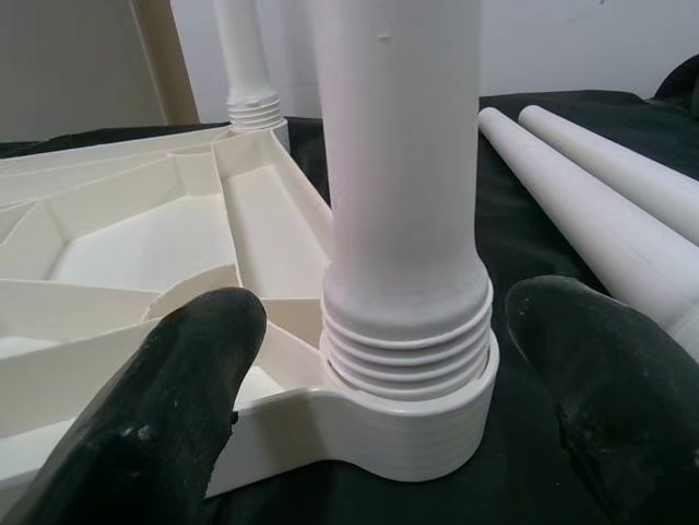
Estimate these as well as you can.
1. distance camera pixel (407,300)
Roughly 10 cm
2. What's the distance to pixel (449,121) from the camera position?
Roughly 8 cm
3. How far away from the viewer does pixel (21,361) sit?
Roughly 14 cm
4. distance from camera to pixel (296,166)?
Roughly 28 cm
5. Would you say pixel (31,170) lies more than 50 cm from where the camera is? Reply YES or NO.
NO
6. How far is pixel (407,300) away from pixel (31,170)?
Roughly 33 cm
